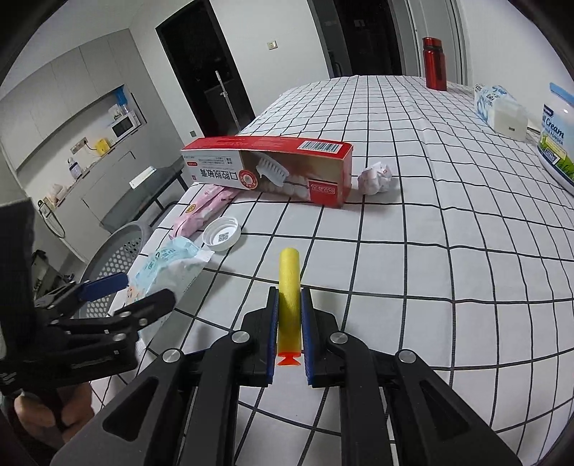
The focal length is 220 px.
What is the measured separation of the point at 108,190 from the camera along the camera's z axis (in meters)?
1.779

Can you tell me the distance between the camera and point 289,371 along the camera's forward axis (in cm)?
12.1

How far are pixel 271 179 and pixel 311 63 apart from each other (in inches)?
83.12

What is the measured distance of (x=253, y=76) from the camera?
1.768 metres

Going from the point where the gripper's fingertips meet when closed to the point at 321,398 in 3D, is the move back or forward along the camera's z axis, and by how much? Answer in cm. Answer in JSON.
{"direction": "back", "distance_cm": 2.4}

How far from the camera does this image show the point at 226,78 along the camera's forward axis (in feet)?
6.587

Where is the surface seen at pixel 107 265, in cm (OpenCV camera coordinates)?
(-42.6, 4.9, 38.9)

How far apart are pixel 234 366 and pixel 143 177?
1987mm

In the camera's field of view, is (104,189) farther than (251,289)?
Yes

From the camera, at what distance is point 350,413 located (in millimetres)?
44

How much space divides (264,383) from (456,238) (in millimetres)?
174

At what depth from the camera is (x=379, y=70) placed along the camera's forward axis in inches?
92.33

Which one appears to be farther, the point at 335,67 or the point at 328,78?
the point at 335,67

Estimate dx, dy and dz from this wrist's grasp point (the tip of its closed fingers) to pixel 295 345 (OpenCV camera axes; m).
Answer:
(0.002, 0.014, -0.026)

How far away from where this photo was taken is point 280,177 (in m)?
0.206

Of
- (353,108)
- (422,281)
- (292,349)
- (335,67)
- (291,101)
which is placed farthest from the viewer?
(335,67)

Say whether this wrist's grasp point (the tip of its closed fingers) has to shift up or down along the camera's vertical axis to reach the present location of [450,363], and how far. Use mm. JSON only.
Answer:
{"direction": "down", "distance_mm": 36}

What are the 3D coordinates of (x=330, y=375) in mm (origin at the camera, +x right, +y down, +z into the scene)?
(14, 44, 64)

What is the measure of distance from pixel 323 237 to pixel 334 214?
0.028 meters

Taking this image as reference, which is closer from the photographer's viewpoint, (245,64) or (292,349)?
(292,349)

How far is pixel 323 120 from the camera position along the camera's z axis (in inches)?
14.46

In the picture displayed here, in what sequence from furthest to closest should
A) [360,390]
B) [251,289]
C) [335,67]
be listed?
1. [335,67]
2. [251,289]
3. [360,390]

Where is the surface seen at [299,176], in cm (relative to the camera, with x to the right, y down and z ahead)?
(1.0, -6.2, 19.5)

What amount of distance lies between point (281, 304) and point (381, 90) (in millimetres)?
658

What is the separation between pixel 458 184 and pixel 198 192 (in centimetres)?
34.1

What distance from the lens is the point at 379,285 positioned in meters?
0.142

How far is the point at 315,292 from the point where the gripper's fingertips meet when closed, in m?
0.030
